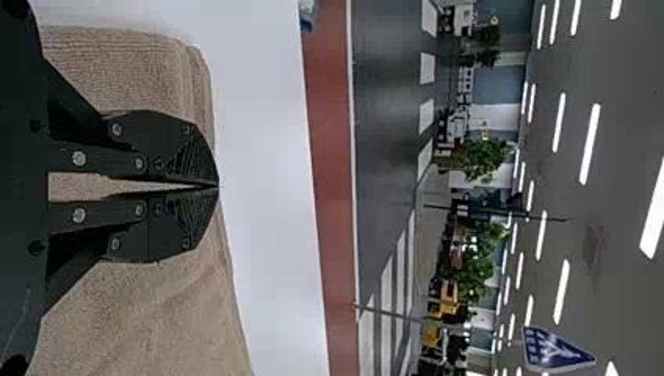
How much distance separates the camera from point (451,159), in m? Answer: 8.533 m
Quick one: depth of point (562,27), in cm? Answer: 752.4 cm
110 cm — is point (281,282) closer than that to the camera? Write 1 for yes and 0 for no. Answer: 1
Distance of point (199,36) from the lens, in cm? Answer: 29.6 cm
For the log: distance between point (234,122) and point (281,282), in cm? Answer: 22.9 cm
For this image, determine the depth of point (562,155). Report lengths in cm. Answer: 657.7 cm
